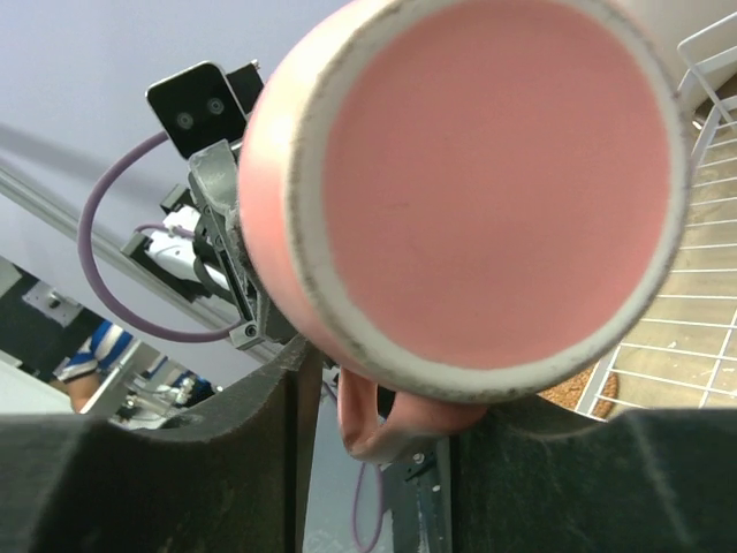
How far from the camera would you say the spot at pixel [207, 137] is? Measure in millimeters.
Around 249mm.
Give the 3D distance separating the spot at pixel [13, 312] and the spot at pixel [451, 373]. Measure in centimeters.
About 144.0cm, straight-line.
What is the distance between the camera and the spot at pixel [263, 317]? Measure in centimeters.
18.1cm from the camera.
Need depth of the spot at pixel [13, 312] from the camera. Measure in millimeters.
I'd estimate 1148mm.
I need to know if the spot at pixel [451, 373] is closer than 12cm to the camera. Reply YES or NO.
YES
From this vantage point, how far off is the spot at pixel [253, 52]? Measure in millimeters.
That's 655mm.
